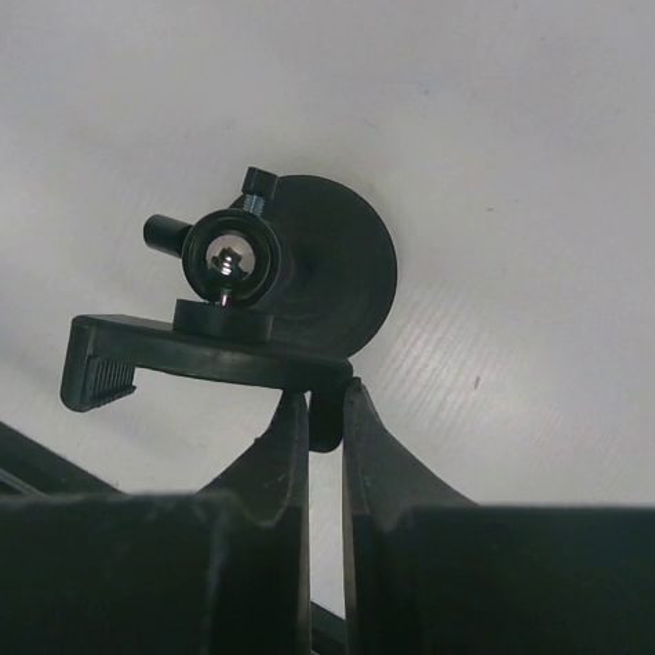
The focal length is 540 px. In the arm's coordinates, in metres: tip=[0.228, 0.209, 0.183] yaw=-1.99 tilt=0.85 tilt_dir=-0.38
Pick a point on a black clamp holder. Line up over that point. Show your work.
Black clamp holder: pixel (298, 242)
Spot straight below the gripper: (345, 352)
Gap right in the picture ≈ -0.026 m
Gap up in the picture ≈ 0.064 m
Picture right, in the arm's axes = (cos(yaw), sin(yaw)) = (cos(-1.99), sin(-1.99)) = (-0.407, -0.913)
Picture up, in the arm's axes = (-sin(yaw), cos(yaw)) = (0.913, -0.407)
Move = gap right × picture right + gap up × picture up = -0.026 × (-0.407, -0.913) + 0.064 × (0.913, -0.407) = (0.069, -0.002) m
Goal = tip + move = (0.228, 0.209) + (0.069, -0.002) = (0.297, 0.207) m
Distance to move = √(0.069² + (-0.002)²) = 0.069 m
Lined up before moving (within 0.02 m)? 0.069 ≥ 0.02, so no
